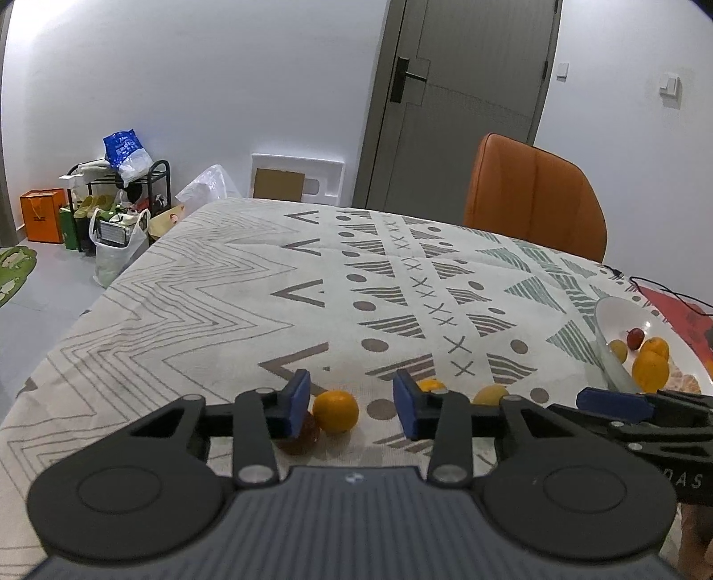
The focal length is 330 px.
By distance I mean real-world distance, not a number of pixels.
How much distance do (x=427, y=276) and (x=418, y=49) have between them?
145.3 cm

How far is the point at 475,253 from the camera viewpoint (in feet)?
1.276

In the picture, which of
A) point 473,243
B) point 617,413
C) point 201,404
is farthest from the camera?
point 473,243

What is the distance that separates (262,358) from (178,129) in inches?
66.30

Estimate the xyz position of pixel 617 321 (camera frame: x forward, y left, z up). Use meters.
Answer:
(0.283, -0.294, -0.026)

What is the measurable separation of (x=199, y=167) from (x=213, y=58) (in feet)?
1.890

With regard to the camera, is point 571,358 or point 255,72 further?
point 255,72

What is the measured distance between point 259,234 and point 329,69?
1343mm

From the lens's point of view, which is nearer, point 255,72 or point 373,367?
point 373,367

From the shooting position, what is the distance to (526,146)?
693 mm

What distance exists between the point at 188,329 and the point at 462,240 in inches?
13.73

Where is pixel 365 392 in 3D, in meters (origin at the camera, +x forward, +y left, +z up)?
(0.195, -0.007, -0.057)

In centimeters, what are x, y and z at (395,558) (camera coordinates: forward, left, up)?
(3.9, -0.6, -3.9)

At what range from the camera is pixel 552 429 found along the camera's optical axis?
0.245ft

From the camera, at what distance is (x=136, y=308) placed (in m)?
0.214

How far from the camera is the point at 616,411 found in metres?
0.150

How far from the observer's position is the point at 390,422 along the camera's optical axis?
183 millimetres

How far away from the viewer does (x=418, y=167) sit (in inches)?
60.79

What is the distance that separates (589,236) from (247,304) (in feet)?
2.813

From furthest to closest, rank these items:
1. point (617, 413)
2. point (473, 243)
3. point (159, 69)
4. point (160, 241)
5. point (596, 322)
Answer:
point (159, 69), point (473, 243), point (160, 241), point (596, 322), point (617, 413)

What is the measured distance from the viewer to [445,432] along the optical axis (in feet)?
0.252

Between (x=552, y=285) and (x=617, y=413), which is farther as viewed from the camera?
(x=552, y=285)

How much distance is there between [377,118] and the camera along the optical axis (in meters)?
1.405
